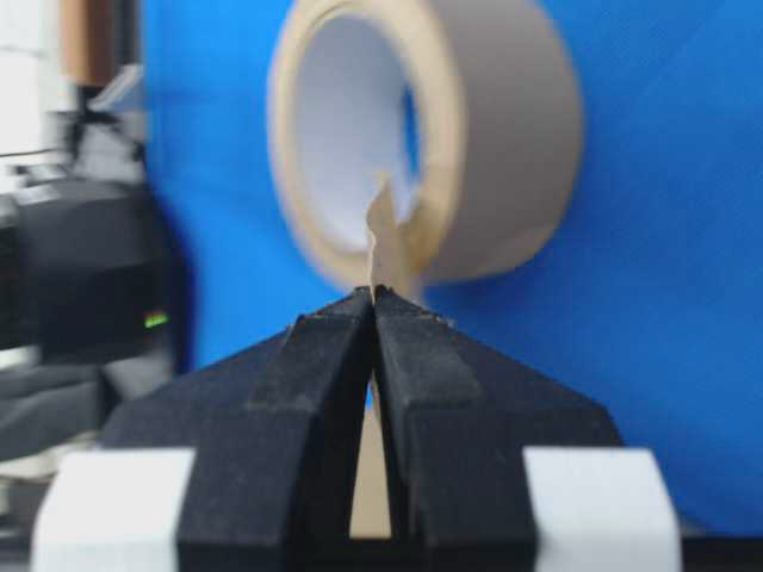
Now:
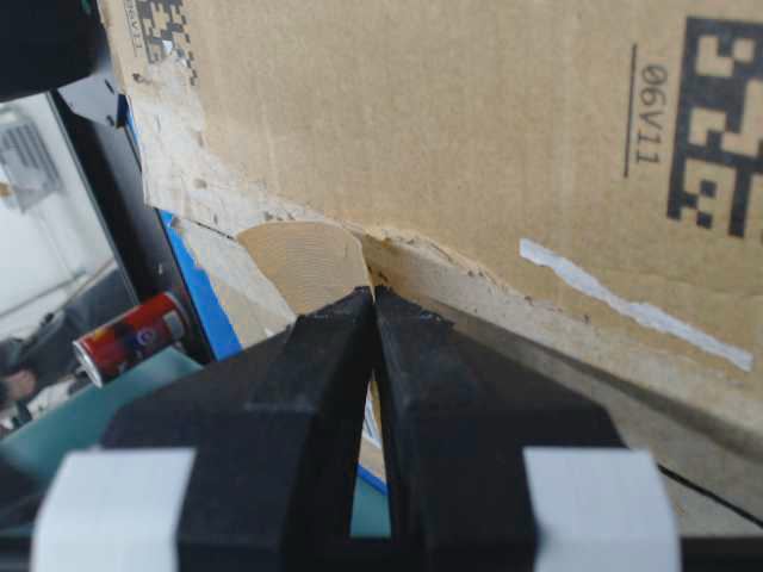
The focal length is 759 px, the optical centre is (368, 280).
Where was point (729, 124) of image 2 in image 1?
out of view
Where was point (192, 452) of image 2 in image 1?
on the gripper
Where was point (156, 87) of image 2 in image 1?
out of view
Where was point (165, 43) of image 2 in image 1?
out of view
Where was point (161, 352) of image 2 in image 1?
out of view
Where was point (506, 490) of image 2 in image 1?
on the gripper
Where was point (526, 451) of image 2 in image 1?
on the gripper
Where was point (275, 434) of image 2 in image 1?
on the gripper
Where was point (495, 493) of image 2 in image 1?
on the gripper
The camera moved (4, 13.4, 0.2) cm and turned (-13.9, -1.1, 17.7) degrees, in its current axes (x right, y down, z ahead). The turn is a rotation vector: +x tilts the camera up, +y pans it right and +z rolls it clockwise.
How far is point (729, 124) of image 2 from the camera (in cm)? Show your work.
Same point in image 1: out of view, so can't triangulate
Depth by eye: about 8.3 cm
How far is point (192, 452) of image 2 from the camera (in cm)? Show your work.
Same point in image 1: it moves with the camera, so can't triangulate
Depth by eye: about 6.8 cm
